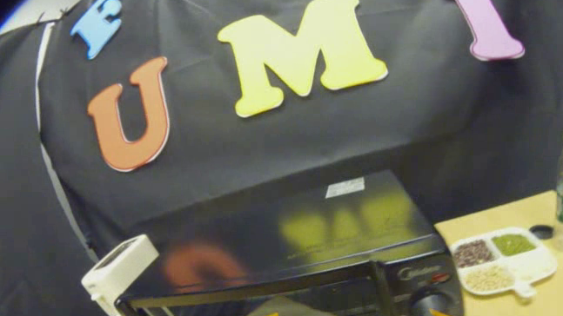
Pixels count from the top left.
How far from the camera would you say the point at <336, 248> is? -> 203 mm or so.
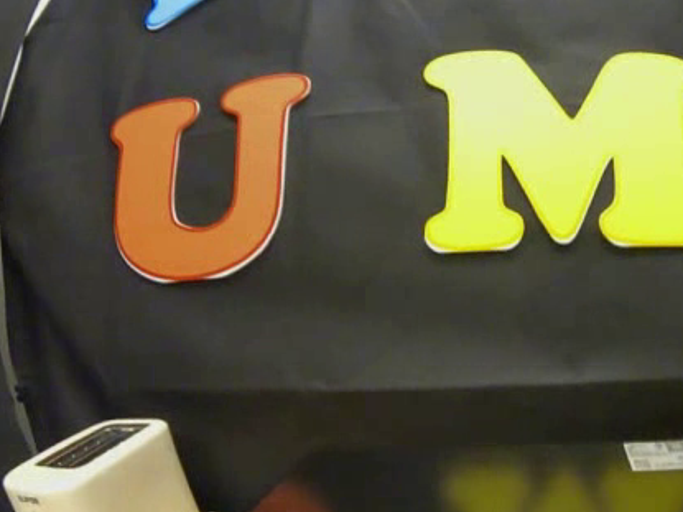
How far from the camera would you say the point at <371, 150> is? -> 580 mm or so.
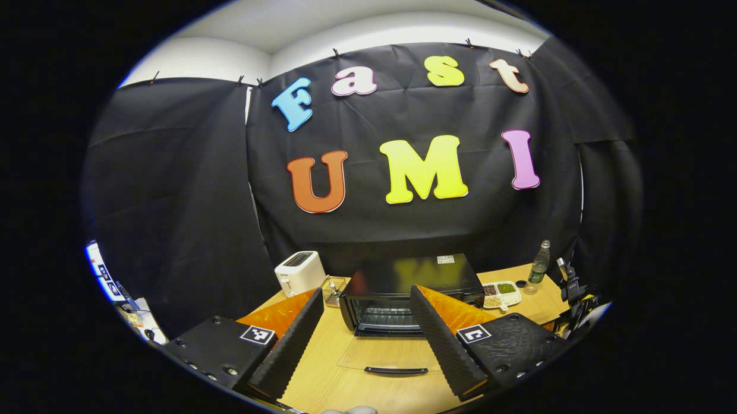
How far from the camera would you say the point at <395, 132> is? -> 691 mm or so.
